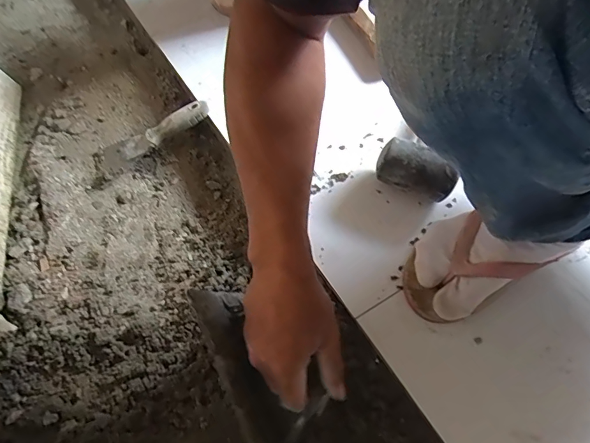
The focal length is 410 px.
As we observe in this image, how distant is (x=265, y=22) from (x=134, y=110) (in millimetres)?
472

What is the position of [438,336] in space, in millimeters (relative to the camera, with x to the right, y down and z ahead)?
(155, 124, 447)

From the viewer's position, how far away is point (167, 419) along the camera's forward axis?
16.36 inches

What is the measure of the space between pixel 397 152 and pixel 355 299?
182 mm

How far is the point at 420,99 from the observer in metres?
0.23

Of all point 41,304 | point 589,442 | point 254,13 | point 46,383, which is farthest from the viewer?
point 41,304

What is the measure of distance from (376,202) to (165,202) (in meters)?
0.31

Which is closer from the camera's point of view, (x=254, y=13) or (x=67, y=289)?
(x=254, y=13)

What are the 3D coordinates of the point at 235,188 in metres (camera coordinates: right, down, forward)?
(-0.087, -0.048, 0.591)

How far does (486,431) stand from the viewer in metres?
0.40

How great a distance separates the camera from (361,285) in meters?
0.47

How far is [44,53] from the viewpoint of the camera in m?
0.78

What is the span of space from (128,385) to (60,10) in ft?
2.81

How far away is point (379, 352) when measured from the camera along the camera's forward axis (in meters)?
0.45

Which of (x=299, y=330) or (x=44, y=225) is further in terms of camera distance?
(x=44, y=225)

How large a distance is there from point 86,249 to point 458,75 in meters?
0.53

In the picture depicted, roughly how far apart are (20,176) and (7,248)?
0.446 ft

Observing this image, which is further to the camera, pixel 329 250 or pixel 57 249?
pixel 57 249

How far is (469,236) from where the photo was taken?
1.494 ft

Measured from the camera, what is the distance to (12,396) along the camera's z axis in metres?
0.46

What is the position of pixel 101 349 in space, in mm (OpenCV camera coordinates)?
(-232, 153, 477)

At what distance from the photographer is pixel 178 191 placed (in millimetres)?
610

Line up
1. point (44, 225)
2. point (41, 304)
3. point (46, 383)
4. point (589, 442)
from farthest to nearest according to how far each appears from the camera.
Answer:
1. point (44, 225)
2. point (41, 304)
3. point (46, 383)
4. point (589, 442)
